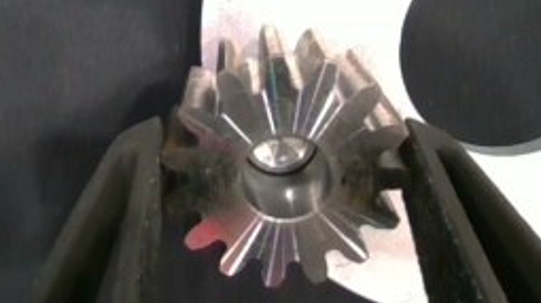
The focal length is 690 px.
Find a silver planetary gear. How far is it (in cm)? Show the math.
Location: (289, 128)
Opposite edges: (272, 287), (290, 54)
Size in the image = sqrt((290 - 272)^2 + (287 - 54)^2) = 234 px
True size: about 4.2 cm
Distance from the camera = focal length * true size / size in the image = 690 * 4.2 / 234 = 12.4 cm
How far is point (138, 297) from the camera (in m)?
0.086
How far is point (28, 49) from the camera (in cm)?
16.1
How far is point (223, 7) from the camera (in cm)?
14.8
